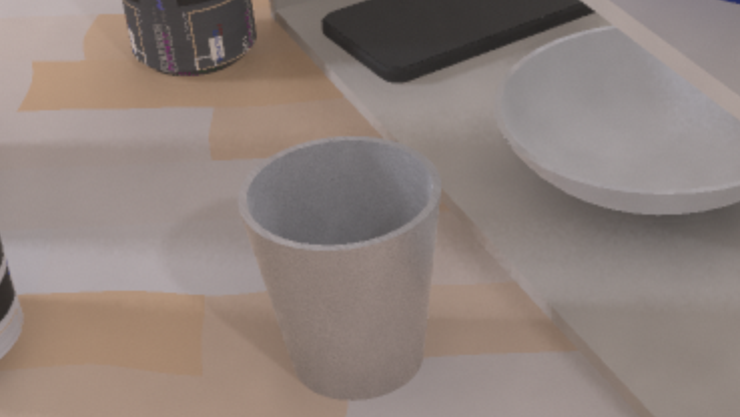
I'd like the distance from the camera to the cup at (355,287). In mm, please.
Around 498 mm.
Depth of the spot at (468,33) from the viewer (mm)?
Around 730 mm.
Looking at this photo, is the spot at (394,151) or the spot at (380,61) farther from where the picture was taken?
The spot at (380,61).
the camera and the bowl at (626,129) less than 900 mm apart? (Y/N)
Y.
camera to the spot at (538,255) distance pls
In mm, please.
Around 589 mm.
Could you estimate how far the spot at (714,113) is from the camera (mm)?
Around 654 mm.
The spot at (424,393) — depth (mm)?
Around 537 mm.
